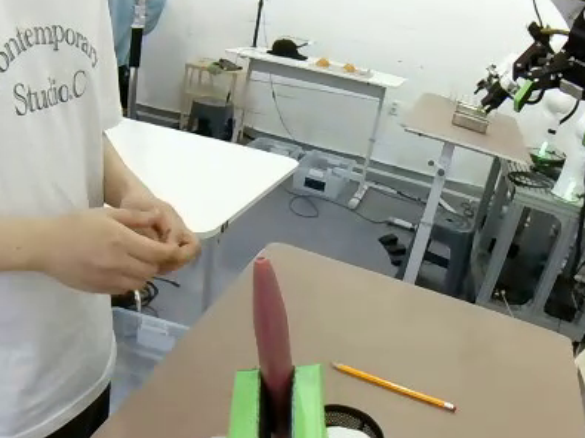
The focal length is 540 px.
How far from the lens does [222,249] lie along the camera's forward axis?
291.3 cm

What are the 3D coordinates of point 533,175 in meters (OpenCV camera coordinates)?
(1.227, -0.236, 2.553)

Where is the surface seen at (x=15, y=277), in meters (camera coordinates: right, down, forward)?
(-0.287, 0.057, 0.505)

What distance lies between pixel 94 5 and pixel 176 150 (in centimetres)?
86.0

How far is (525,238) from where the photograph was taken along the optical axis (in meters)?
2.86

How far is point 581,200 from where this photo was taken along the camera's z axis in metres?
2.27

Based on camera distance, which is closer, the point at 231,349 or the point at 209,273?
the point at 231,349

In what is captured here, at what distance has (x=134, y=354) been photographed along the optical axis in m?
1.92

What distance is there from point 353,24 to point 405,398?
3.68 m

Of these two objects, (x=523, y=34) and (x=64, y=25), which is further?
(x=523, y=34)

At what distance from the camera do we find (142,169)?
125.4 centimetres

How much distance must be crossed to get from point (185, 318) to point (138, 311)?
0.998 feet

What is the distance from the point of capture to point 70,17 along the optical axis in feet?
1.72

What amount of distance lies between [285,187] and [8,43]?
3.40m

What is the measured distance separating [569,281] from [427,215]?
91.9 centimetres

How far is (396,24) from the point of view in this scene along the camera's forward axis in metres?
3.83

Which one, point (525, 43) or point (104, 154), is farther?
point (525, 43)

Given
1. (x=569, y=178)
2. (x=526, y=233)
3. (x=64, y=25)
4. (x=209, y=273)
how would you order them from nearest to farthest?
(x=64, y=25), (x=209, y=273), (x=569, y=178), (x=526, y=233)

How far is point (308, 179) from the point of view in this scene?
3.76 metres

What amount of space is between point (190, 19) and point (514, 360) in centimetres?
412.1

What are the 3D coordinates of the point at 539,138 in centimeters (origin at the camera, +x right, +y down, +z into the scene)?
(175.0, -59.2, 352.5)

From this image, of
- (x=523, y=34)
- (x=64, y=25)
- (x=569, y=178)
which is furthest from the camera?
(x=523, y=34)

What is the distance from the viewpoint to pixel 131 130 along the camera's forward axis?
151.4 centimetres
